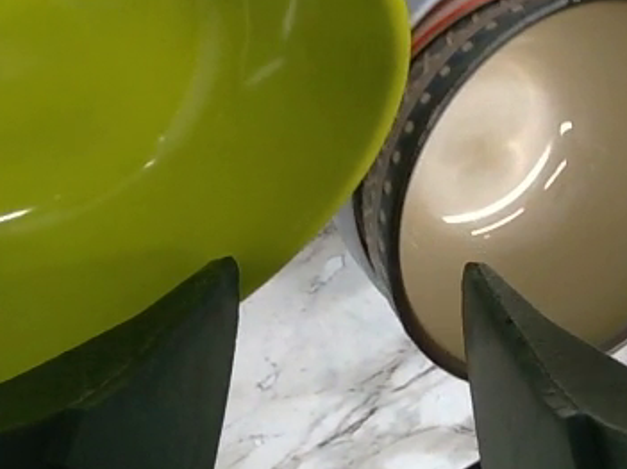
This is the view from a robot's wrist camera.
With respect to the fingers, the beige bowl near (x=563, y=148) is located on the right.
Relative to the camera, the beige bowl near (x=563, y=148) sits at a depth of 23.0 cm.
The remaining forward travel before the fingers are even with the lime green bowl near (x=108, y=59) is 3.2 cm.
